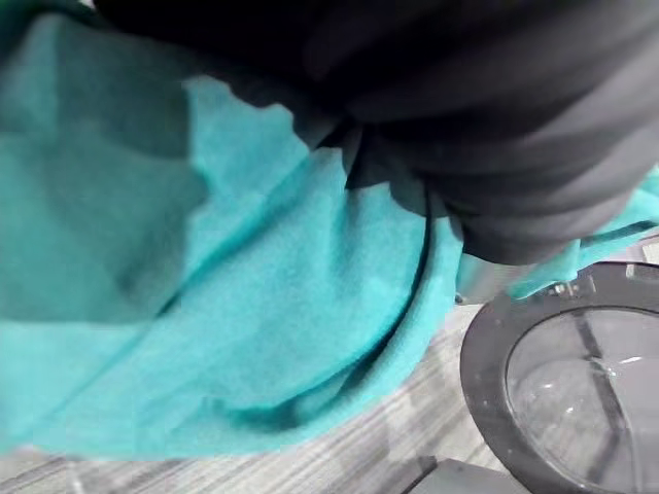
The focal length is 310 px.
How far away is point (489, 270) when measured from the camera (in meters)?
0.088

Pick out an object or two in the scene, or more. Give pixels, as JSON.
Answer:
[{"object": "teal cloth", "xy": [257, 308]}]

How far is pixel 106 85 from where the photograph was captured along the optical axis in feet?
0.226

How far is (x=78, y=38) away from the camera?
68 millimetres

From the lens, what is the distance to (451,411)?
881 millimetres

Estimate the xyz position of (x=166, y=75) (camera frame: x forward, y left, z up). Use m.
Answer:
(0.070, 0.038, 0.041)

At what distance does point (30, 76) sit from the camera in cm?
6.5

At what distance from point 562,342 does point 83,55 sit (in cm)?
62.5

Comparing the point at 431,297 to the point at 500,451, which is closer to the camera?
the point at 431,297

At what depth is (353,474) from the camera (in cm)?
68.2

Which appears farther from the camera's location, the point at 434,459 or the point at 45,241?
the point at 434,459

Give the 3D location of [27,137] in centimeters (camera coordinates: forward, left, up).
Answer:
(6.6, 6.6, 2.6)

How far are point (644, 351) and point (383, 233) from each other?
21.82 inches

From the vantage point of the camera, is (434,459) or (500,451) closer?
(500,451)

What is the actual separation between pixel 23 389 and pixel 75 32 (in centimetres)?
8.1

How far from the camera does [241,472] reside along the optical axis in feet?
1.865

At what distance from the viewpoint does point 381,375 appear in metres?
0.077

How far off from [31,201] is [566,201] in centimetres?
11.9
